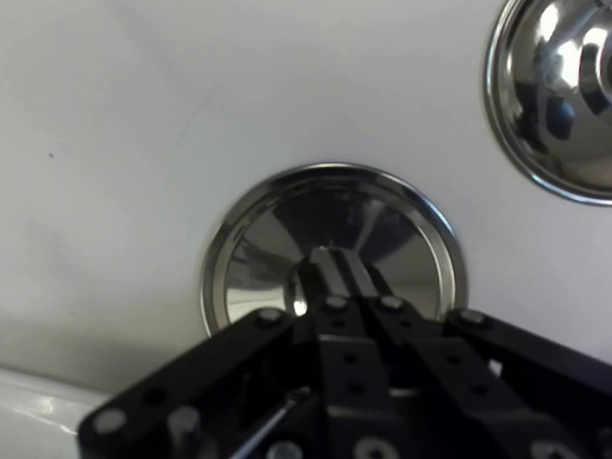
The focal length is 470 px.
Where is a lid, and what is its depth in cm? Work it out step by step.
Location: (342, 206)
Edges: (207, 252), (453, 235)
Span in pixels = sqrt((453 - 207)**2 + (252 - 235)**2) = 247 px
Real span ~ 9.4 cm
Depth = focal length * real span / span in pixels = 470 * 9.4 / 247 = 17.9 cm
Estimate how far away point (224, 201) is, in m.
0.180
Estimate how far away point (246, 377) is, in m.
0.108
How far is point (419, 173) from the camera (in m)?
0.173
